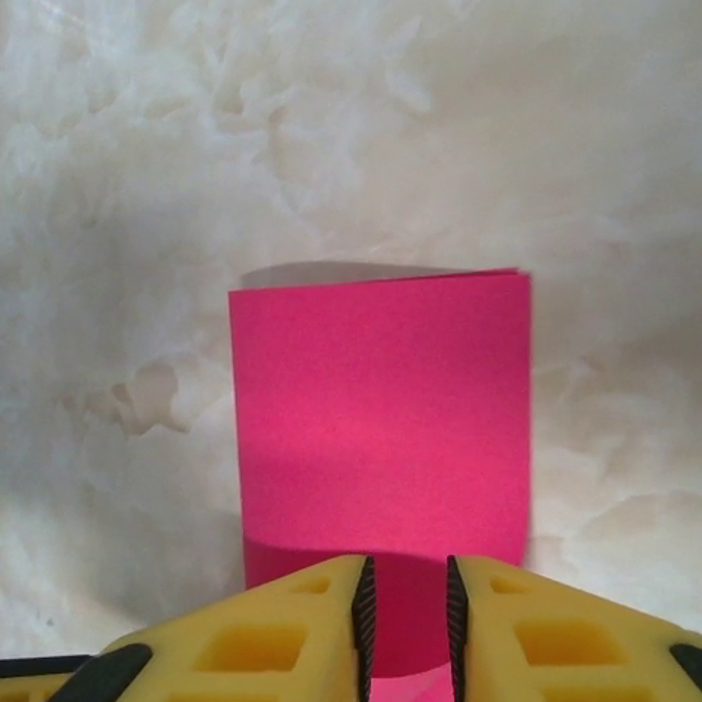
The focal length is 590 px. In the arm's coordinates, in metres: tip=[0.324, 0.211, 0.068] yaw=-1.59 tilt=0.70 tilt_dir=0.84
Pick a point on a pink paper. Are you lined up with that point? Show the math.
Pink paper: at (383, 389)
Going straight down, the gripper lands at: (537, 503)
Gap right in the picture ≈ -0.041 m
Gap up in the picture ≈ 0.027 m
Picture right, in the arm's axes = (cos(yaw), sin(yaw)) = (cos(-1.59), sin(-1.59)) = (-0.019, -1.000)
Picture up, in the arm's axes = (-sin(yaw), cos(yaw)) = (1.000, -0.019)
Move = gap right · picture right + gap up · picture up = -0.041 · (-0.019, -1.000) + 0.027 · (1.000, -0.019) = (0.028, 0.040) m
Target = tip + move = (0.324, 0.211) + (0.028, 0.040) = (0.352, 0.251) m
Distance to move = √(0.028² + 0.040²) = 0.049 m
Lined up (within 0.02 m)? 0.049 ≥ 0.02, so no
